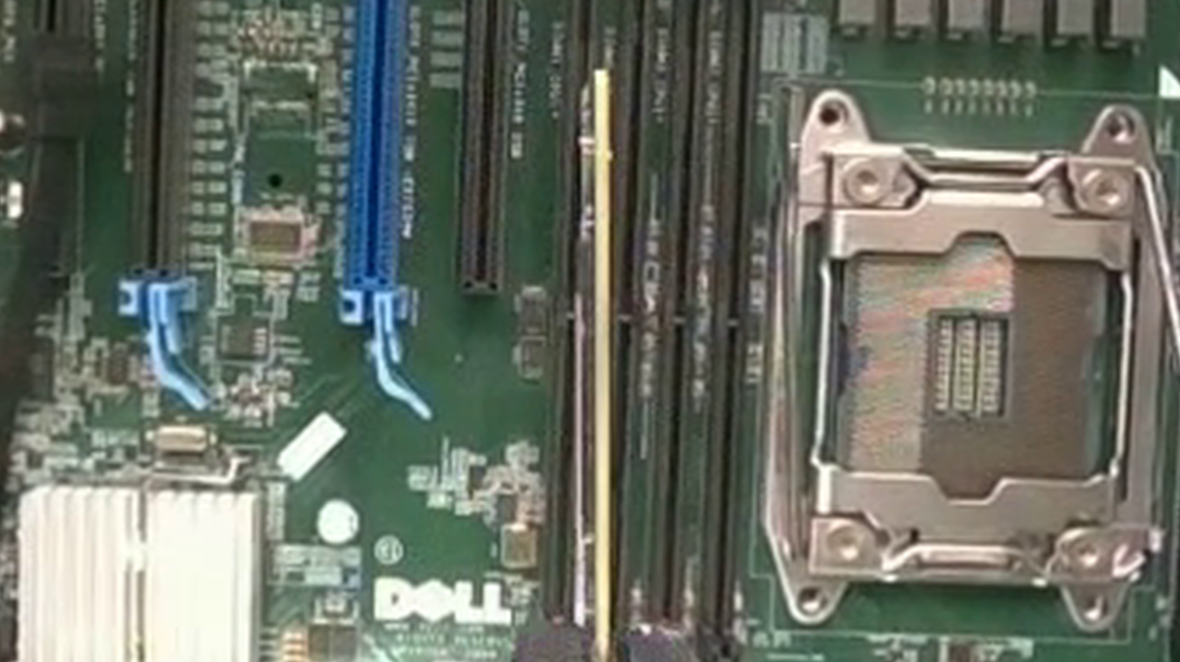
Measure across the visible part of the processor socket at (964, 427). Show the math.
True size ≈ 8.4 cm
Edges: (959, 584), (973, 150)
Size in pixels = √((973 − 959)² + (584 − 150)²) = 434 px
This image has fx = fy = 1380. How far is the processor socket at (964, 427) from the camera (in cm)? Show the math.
Depth = focal length × true size ÷ size in pixels = 1380 × 8.4 ÷ 434 = 26.7 cm
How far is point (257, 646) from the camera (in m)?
0.266
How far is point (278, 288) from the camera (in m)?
0.267
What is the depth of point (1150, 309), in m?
0.267
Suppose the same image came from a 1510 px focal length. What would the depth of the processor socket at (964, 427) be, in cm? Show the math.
Depth = focal length × true size ÷ size in pixels = 1510 × 8.4 ÷ 434 = 29.2 cm
